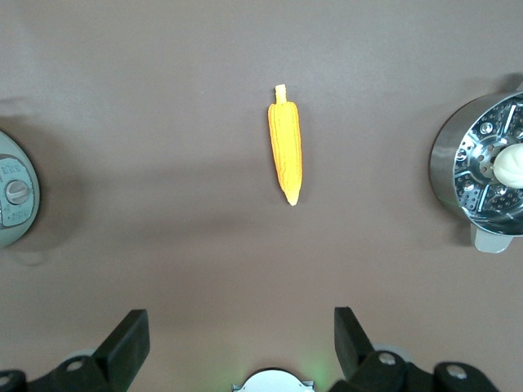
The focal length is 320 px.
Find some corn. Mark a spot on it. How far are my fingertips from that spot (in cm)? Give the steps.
Where the fingertips would meet: at (242, 312), depth ≈ 16.4 cm
Corn: at (283, 122), depth ≈ 52.7 cm
Forward = object depth - fingertip depth = 52.7 - 16.4 = 36.3 cm
Right of the fingertips ≈ 4.5 cm
Down from the fingertips ≈ -18.5 cm
Distance = sqrt(forward^2 + right^2 + down^2) = sqrt(36.3^2 + 4.5^2 + (-18.5)^2) = 41.0 cm
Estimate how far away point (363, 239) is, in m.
0.618
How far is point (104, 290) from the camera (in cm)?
65.6
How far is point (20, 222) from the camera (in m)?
0.539
